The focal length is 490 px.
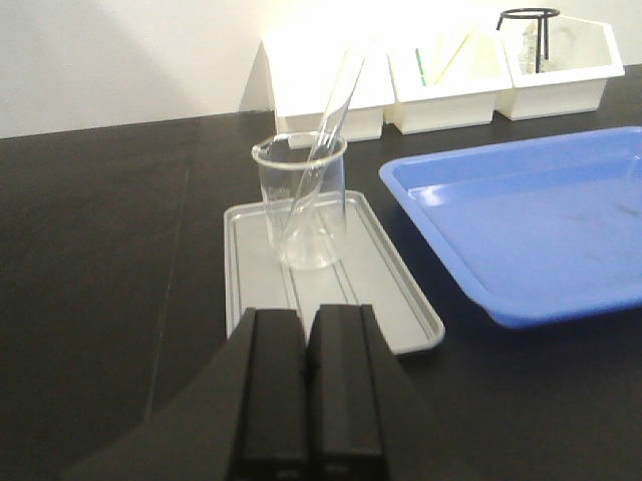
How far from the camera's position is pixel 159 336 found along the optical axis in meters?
0.358

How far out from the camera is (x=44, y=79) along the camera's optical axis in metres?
0.786

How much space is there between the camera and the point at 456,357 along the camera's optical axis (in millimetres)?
326

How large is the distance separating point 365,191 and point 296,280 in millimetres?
174

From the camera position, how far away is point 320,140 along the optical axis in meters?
0.416

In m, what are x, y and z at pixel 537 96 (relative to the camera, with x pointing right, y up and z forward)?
(0.303, 0.165, 0.670)

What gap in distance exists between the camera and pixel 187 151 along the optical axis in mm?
690

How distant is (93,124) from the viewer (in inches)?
32.52

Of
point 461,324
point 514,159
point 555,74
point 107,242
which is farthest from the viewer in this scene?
point 555,74

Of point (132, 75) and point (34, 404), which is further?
point (132, 75)

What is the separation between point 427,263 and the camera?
417mm

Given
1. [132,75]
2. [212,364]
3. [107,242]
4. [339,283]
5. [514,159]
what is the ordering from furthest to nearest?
1. [132,75]
2. [514,159]
3. [107,242]
4. [339,283]
5. [212,364]

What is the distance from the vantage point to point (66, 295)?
41.0 cm

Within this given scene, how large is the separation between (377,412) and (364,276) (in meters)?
0.325

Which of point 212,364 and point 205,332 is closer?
point 212,364

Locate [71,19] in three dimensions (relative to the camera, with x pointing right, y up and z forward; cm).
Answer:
(-35.9, 30.2, 75.3)

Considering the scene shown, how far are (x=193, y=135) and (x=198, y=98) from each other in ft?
0.374

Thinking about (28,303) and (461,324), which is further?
(28,303)

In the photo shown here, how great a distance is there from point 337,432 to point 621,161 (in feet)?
1.946

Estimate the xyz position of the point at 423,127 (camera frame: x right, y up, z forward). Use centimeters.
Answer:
(15.5, 12.7, 68.3)

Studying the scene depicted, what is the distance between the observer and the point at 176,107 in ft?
2.735

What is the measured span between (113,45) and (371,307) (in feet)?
2.604

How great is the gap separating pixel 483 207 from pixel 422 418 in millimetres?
454
